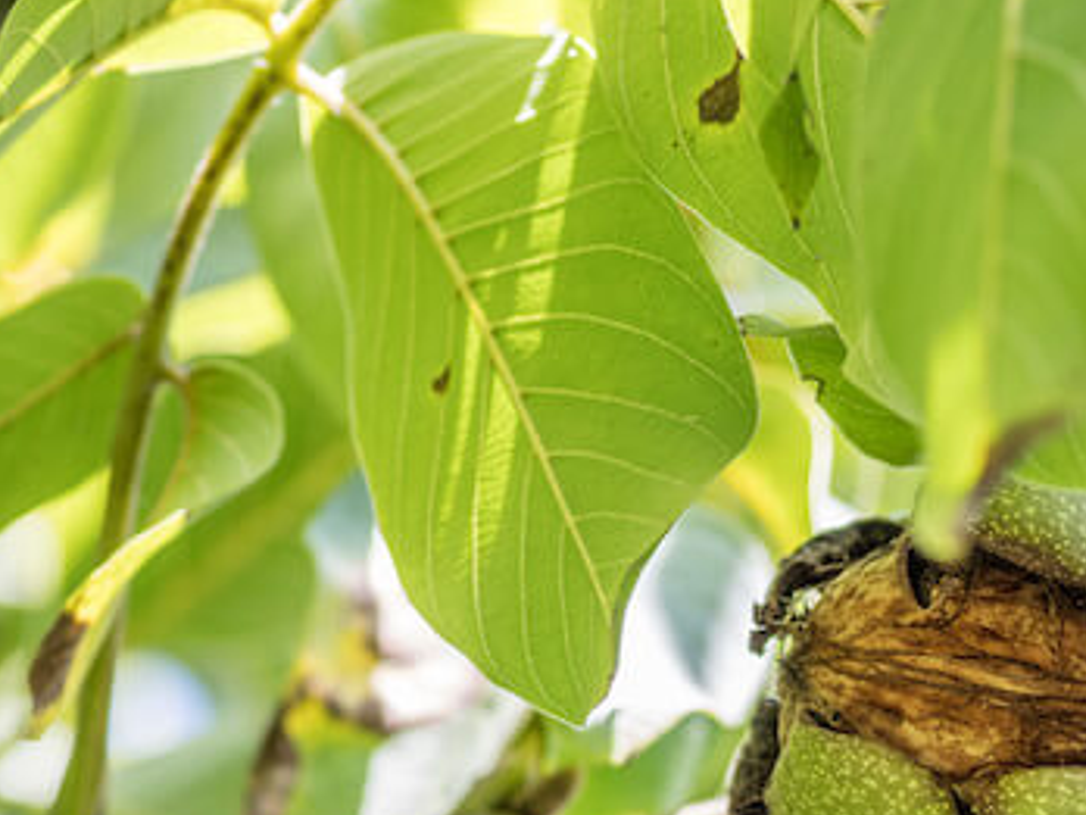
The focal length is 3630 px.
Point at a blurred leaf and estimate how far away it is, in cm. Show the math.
Location: (519, 348)
Edge pixels: (463, 35), (588, 710)
Apparent size = sqrt((588 - 463)^2 + (710 - 35)^2) = 686 px
Physical size ≈ 7.4 cm
Depth = focal length * physical size / apparent size = 3630 * 7.4 / 686 = 39.2 cm
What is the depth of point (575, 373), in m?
0.39
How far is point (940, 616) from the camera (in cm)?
39.0
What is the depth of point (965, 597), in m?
0.39
